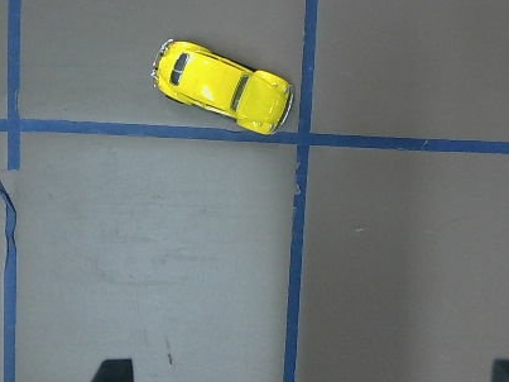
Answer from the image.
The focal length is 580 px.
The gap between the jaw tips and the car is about 12.5 in.
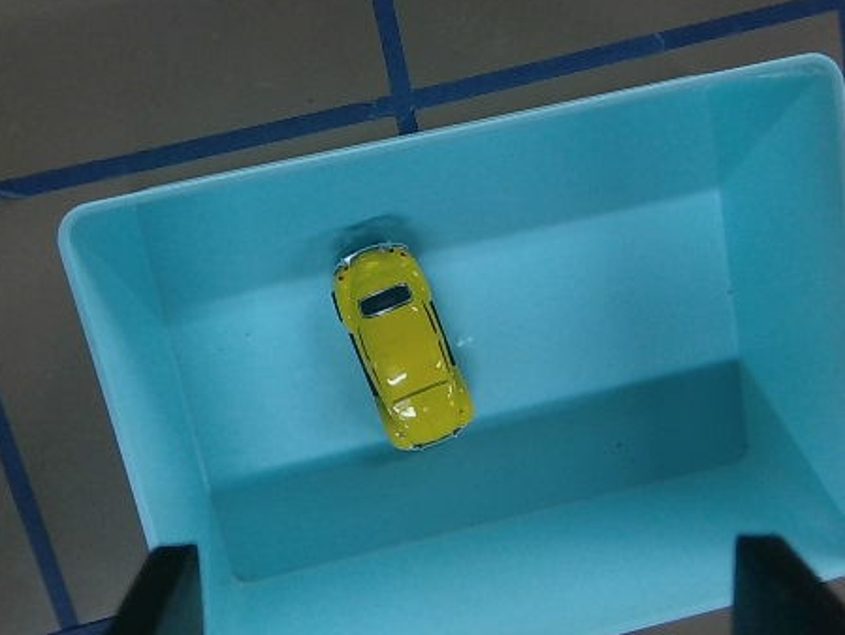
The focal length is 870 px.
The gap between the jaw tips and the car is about 10.4 in.
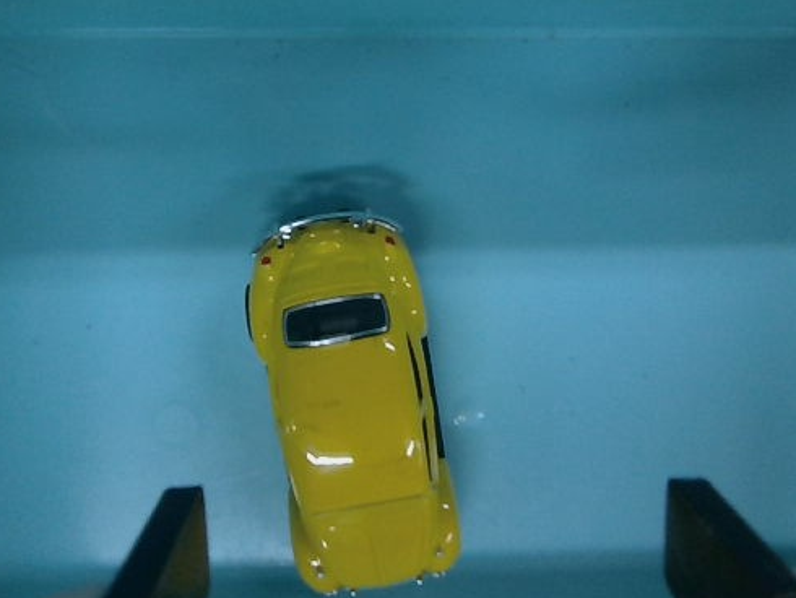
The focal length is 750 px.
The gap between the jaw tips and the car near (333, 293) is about 2.1 in.
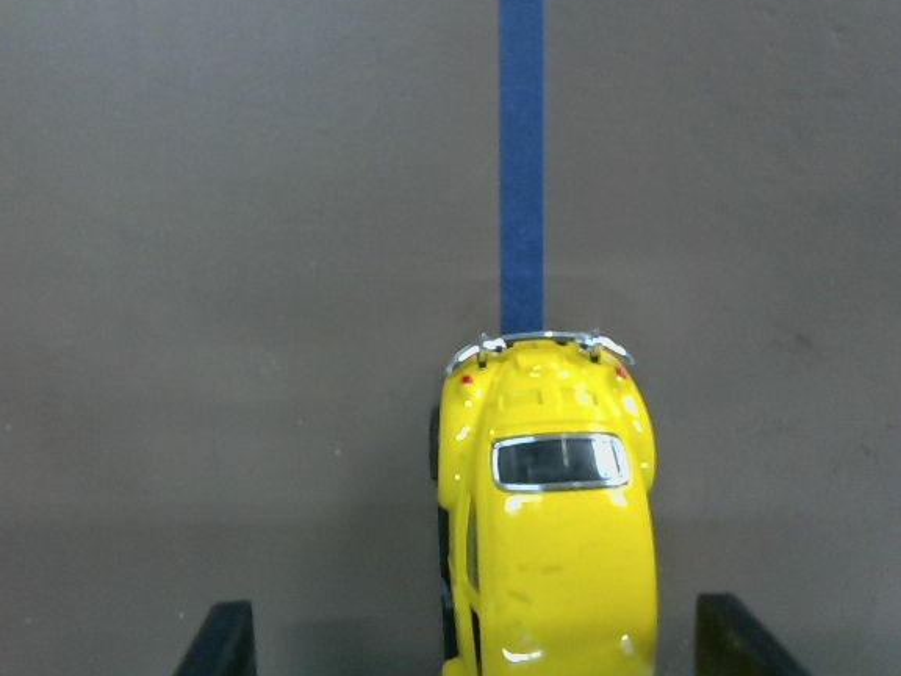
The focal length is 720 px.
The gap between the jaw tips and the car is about 1.8 in.
